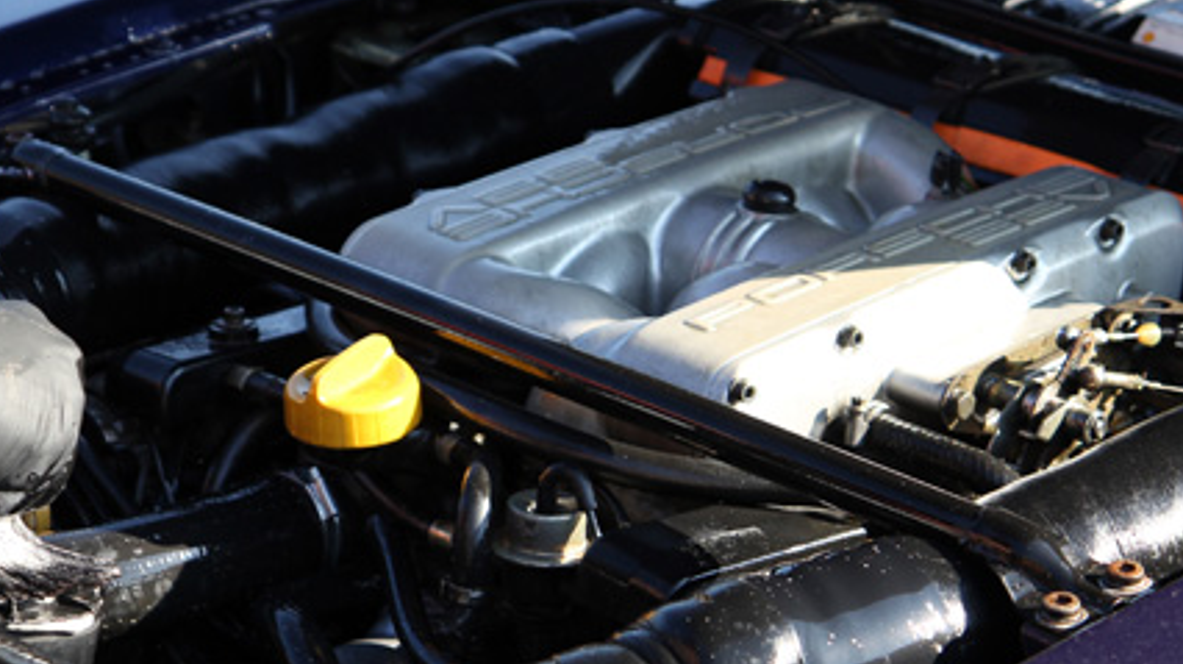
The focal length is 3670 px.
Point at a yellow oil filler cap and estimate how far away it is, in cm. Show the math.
Location: (354, 398)
Edges: (281, 418), (417, 382)
Size in pixels = √((417 − 281)² + (418 − 382)²) = 141 px
Real size ≈ 6.9 cm
Distance = focal length × real size / size in pixels = 3670 × 6.9 / 141 = 179.6 cm
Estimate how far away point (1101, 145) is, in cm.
216.4
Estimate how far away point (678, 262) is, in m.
2.072
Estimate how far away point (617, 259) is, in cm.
204.9
